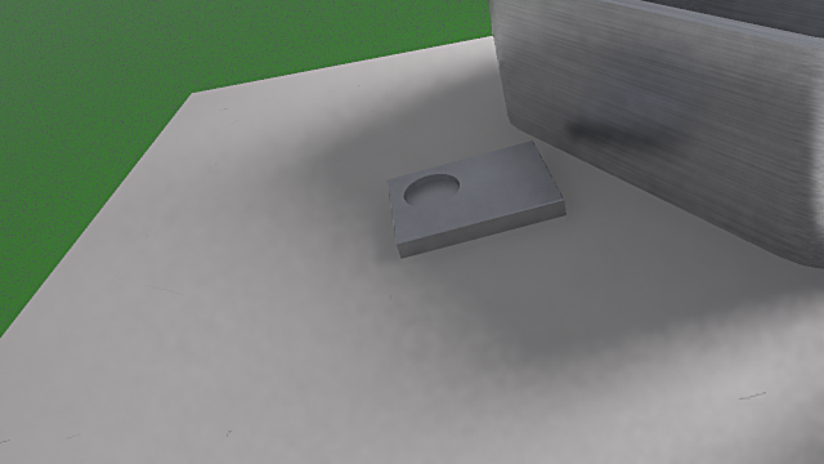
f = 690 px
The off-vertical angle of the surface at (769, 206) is 0°.
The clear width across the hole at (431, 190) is 1.1 inches.
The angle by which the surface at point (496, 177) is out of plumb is 90°.
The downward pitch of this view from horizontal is 36°.
